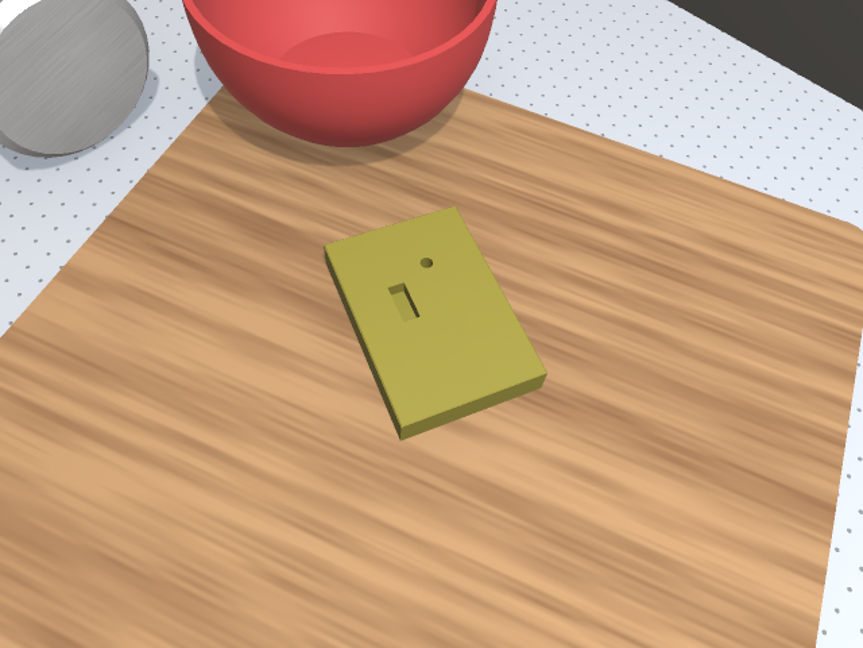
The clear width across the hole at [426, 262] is 0.5 cm.
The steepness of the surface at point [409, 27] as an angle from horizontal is 47°.
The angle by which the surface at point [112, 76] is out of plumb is 0°.
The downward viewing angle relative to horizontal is 60°.
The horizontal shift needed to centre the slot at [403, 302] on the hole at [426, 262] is 1.9 cm.
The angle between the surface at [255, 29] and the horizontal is 54°.
